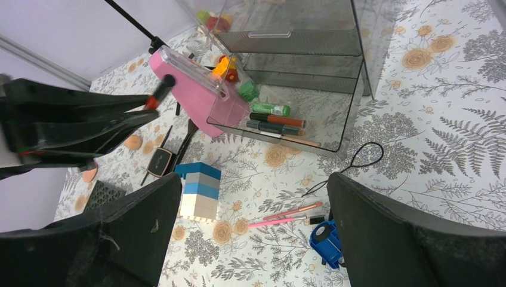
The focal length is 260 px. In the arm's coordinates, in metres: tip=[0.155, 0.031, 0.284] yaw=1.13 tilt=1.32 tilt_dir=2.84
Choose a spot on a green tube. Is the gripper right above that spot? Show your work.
Green tube: at (264, 107)
Where the gripper would land: (347, 225)
Gap right in the image ≈ -0.097 m
Gap up in the image ≈ 0.192 m
Image right, in the arm's axes = (cos(yaw), sin(yaw)) = (cos(1.13), sin(1.13)) = (0.427, 0.904)
Image up, in the arm's axes = (-sin(yaw), cos(yaw)) = (-0.904, 0.427)
Move = gap right · image right + gap up · image up = -0.097 · (0.427, 0.904) + 0.192 · (-0.904, 0.427) = (-0.215, -0.006) m
Target = tip + move = (0.155, 0.031) + (-0.215, -0.006) = (-0.060, 0.025) m
Length of the move = √((-0.215)² + (-0.006)²) = 0.215 m
Lined up (within 0.02 m)? 0.215 ≥ 0.02, so no
